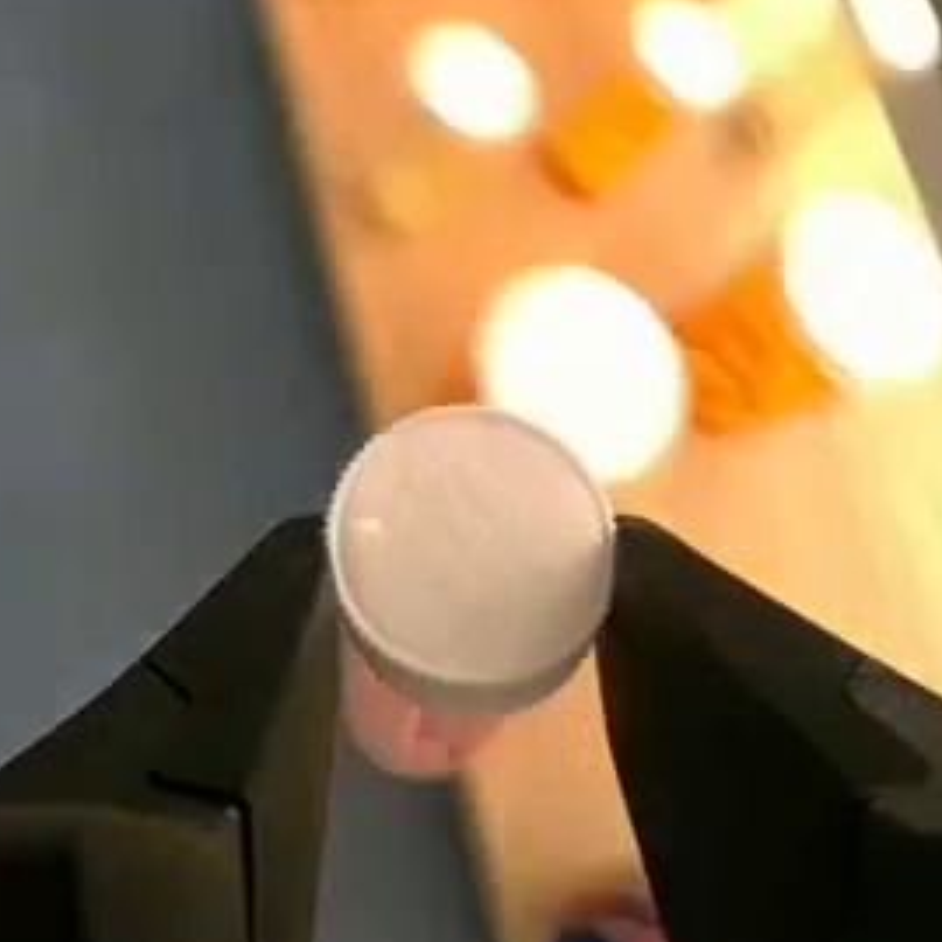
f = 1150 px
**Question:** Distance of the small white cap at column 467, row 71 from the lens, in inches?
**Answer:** Roughly 10.2 in from the viewpoint.

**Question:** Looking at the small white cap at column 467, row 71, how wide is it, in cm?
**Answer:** About 2.9 cm, judging by the image.

